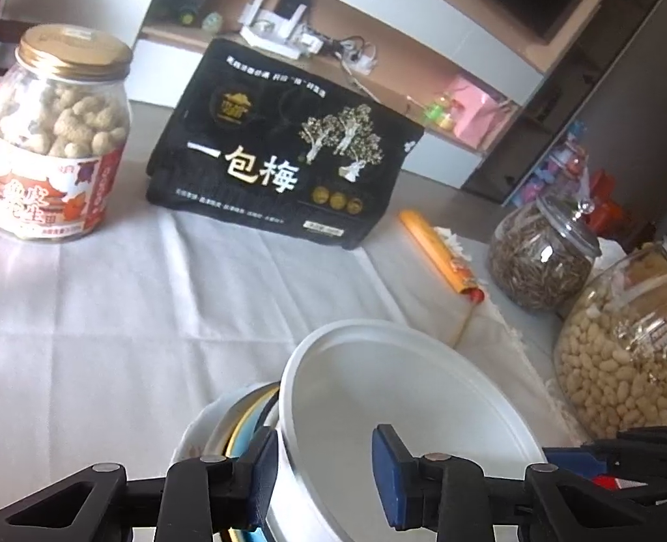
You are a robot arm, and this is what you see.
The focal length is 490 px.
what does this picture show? a gripper reaching over a cloth-covered table with a white round dish and several snack containers on it.
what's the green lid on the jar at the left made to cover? the lid is gold, and the jar holds nuts.
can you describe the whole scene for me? a table with a white cloth holds snacks, including jars of nuts and seeds, a black bag with chinese writing and an orange packet. a gripper's dark jaws are at the bottom, by a white round dish or lid. behind the table there's a wall unit with shelves and some odds and ends on it.
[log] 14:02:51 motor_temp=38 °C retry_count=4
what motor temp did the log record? the log recorded a motor temp of 38 °C.
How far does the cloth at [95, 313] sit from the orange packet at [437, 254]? 455 millimetres
